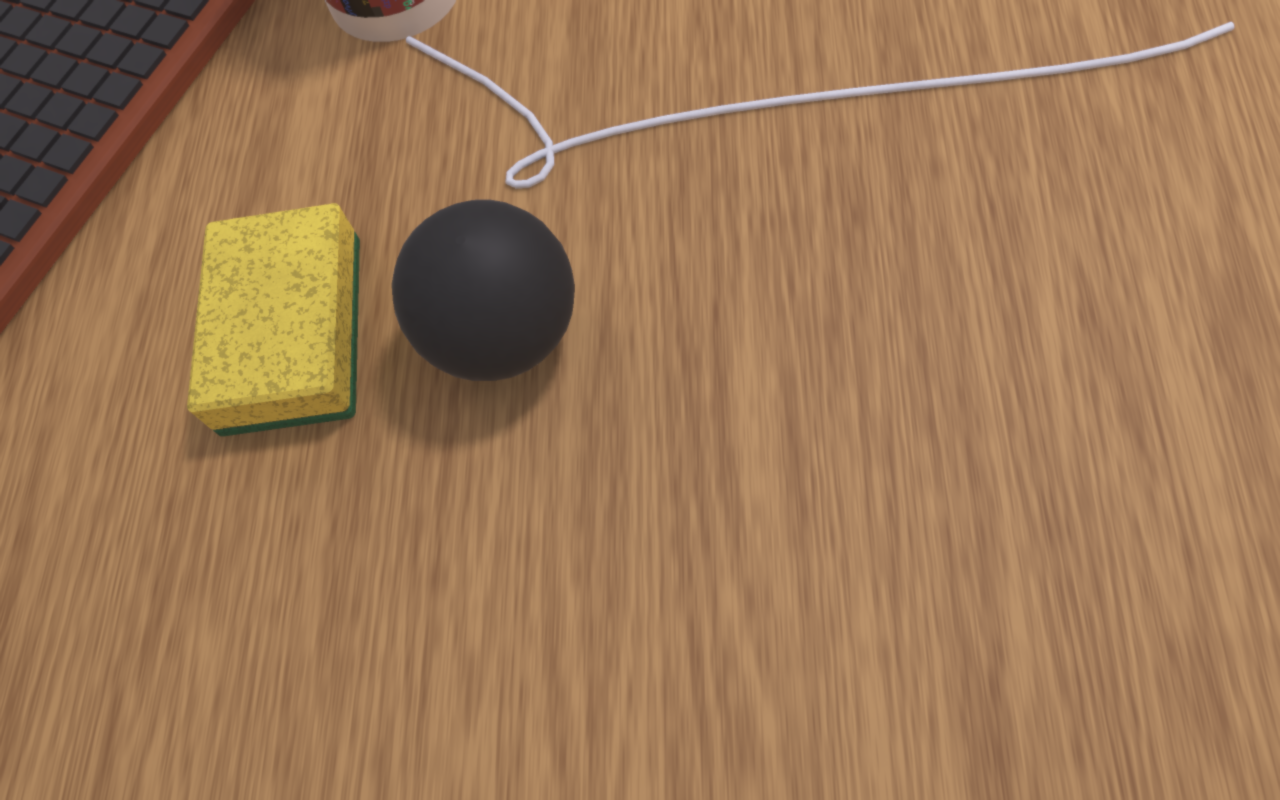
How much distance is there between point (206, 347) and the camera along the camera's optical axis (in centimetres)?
39.0

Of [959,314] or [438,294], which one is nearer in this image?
[438,294]

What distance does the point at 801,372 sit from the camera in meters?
0.39

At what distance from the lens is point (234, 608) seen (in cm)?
37.2

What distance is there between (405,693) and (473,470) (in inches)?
3.28

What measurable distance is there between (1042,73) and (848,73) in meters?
0.08

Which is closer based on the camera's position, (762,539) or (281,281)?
(762,539)

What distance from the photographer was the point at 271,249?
0.41 metres

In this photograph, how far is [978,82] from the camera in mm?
435

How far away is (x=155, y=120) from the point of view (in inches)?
18.59

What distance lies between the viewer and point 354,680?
0.35 metres

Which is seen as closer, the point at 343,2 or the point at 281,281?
the point at 281,281

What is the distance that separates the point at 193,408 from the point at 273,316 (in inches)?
1.77

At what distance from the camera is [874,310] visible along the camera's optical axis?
1.297ft

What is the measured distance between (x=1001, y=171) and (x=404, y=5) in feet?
0.90

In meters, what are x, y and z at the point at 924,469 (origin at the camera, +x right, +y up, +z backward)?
(0.102, -0.025, -0.366)

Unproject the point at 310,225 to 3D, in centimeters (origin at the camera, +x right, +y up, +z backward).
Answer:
(-13.2, 7.0, -41.0)
